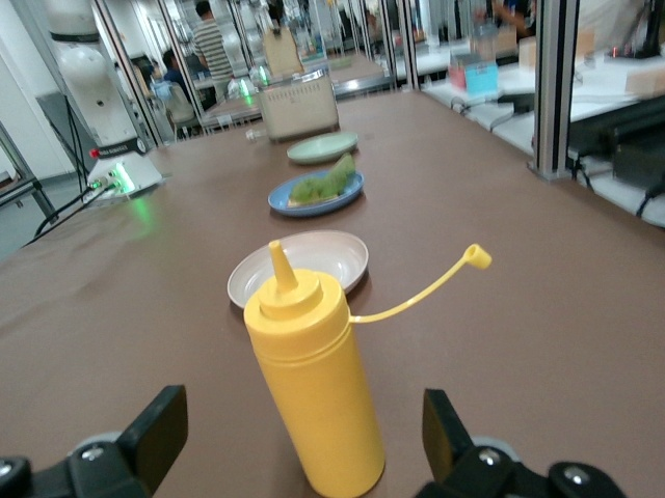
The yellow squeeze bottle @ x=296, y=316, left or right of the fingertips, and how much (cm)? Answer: left: 1.0
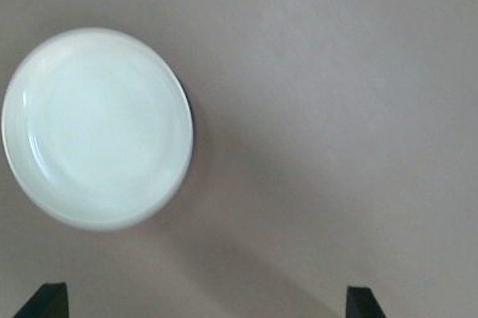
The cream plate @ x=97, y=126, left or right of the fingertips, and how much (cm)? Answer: left: 13.9
